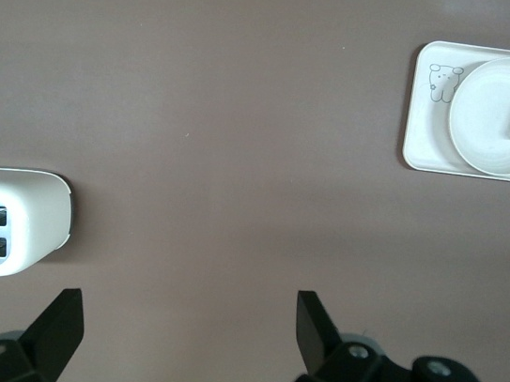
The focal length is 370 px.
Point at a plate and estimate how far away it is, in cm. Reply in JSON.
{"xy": [479, 109], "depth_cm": 62.9}
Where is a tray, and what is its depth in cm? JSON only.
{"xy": [444, 63], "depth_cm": 62.0}
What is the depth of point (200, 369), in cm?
65.6
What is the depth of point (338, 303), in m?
0.654
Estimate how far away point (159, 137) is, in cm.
62.0
